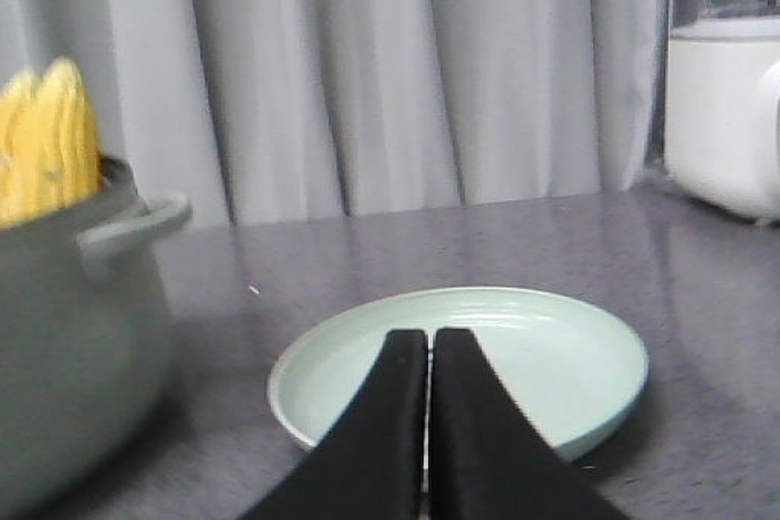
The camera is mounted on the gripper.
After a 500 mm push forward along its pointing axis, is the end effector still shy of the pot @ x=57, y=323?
no
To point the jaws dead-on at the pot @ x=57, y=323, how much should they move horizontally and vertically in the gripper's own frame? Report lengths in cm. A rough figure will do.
17 cm to the left and 11 cm down
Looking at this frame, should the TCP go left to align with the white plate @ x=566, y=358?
no
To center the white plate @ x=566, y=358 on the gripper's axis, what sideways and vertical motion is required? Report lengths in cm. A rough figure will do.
8 cm to the right and 17 cm down
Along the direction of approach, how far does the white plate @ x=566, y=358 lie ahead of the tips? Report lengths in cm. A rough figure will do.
27 cm
